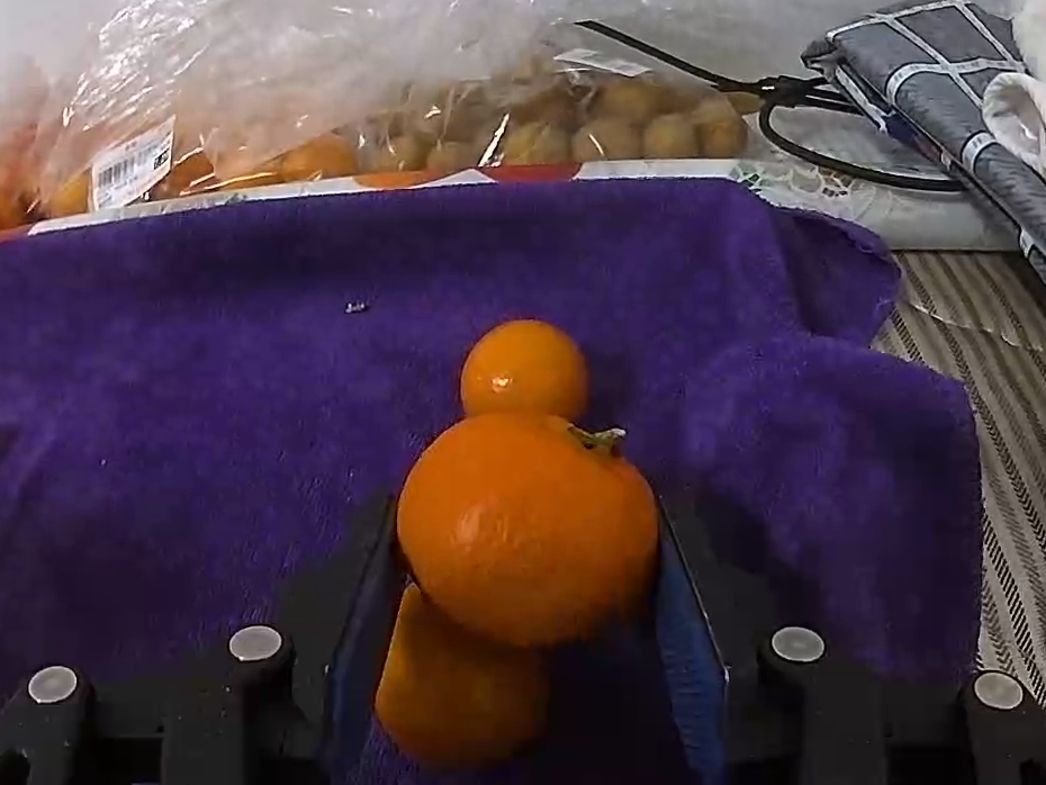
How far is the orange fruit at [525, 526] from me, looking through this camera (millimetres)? 94mm.
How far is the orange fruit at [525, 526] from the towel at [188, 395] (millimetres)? 149mm.
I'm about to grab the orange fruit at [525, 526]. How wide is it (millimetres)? 39mm.
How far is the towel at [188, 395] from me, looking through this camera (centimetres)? 19.9cm.
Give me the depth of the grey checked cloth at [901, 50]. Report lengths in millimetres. 209mm.
